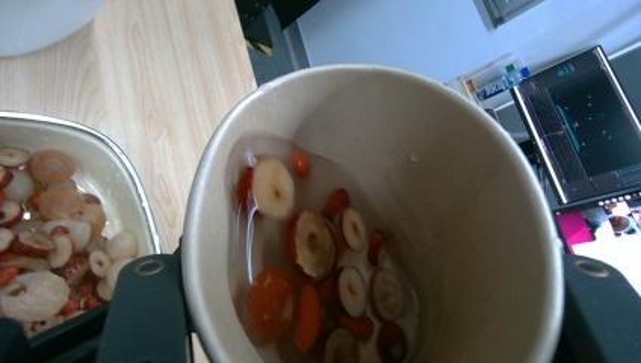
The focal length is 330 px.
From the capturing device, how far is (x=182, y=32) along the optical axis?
17.69 inches

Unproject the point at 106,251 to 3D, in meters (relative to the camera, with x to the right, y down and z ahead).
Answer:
(-0.126, 0.042, 0.193)

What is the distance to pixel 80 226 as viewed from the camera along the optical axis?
0.572 feet

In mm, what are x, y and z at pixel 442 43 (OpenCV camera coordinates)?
(506, -570, 1348)

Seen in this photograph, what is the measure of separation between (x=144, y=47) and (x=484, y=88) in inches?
53.87

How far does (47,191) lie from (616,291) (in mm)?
238

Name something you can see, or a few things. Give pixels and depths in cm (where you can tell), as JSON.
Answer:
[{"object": "cup", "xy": [380, 207]}, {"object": "monitor", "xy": [582, 129], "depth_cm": 143.7}]

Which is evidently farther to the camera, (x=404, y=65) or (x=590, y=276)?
(x=404, y=65)

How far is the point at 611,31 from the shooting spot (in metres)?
1.29

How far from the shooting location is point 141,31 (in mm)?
399

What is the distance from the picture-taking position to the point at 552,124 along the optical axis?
149.8 cm

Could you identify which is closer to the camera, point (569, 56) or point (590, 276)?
point (590, 276)

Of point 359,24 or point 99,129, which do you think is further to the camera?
point 359,24

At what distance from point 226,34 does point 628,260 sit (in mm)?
1766

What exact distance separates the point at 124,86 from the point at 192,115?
81 mm

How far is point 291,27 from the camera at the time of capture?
1823 mm

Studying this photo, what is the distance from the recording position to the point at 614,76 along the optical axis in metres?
1.37

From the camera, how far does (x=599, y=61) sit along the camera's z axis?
1392 millimetres
